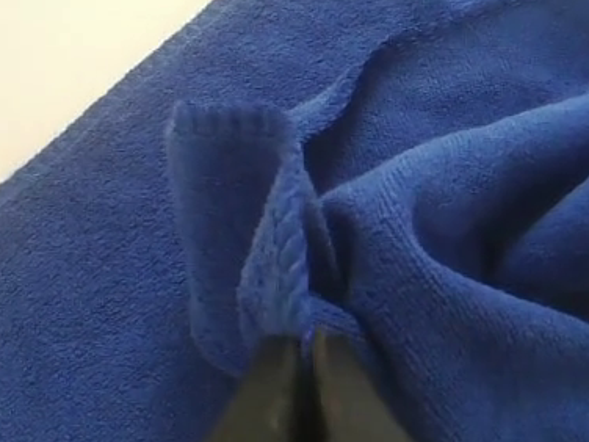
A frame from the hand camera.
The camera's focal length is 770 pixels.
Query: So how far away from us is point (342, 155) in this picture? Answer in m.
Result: 0.21 meters
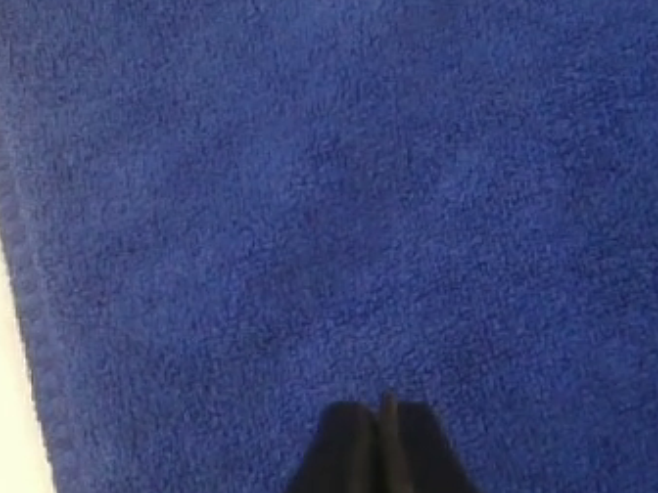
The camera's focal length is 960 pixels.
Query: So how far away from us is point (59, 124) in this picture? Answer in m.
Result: 0.17 meters
